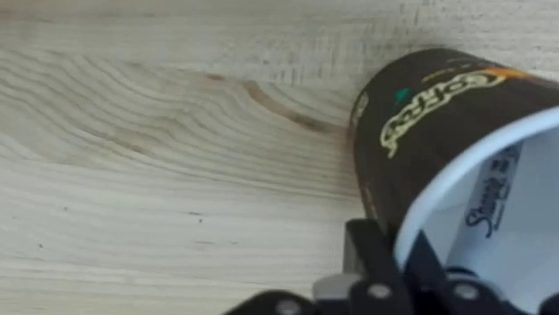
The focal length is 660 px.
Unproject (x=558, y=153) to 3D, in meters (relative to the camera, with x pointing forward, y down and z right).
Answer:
(0.206, -0.001, 0.086)

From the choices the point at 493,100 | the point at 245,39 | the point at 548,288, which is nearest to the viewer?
the point at 493,100

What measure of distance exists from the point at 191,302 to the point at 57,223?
64 millimetres

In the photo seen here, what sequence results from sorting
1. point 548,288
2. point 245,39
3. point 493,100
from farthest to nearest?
point 245,39
point 548,288
point 493,100

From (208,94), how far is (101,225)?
69 millimetres

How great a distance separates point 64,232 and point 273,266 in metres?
0.085

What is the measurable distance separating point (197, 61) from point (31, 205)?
0.087 metres

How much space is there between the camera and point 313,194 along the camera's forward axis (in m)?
0.261

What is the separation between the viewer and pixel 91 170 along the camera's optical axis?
25.3 centimetres

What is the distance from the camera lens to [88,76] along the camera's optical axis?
241mm

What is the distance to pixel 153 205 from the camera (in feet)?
0.850

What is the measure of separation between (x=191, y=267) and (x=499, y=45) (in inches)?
5.80

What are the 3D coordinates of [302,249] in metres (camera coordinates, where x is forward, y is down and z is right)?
(0.269, 0.038, 0.009)

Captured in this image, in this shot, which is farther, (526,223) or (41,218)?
(41,218)

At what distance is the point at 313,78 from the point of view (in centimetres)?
24.6

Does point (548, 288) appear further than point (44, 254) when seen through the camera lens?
No

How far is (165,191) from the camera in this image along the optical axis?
257mm

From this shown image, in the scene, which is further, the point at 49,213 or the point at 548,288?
the point at 49,213

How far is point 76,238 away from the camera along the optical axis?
261 mm

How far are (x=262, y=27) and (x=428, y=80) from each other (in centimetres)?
6.8

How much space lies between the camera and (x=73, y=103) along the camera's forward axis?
24.4cm

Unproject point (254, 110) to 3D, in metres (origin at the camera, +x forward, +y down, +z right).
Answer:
(0.249, -0.017, -0.009)

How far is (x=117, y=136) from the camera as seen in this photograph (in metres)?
0.249
